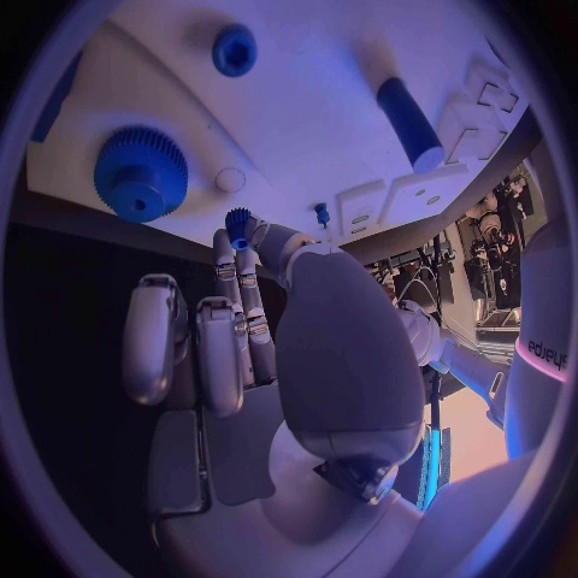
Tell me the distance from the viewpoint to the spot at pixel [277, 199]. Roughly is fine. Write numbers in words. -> Fifteen centimetres.
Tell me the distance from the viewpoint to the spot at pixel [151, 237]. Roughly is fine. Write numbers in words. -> Fourteen centimetres.
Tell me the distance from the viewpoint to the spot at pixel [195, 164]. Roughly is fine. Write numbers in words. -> Nine centimetres.
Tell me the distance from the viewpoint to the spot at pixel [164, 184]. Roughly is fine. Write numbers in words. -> Seven centimetres.
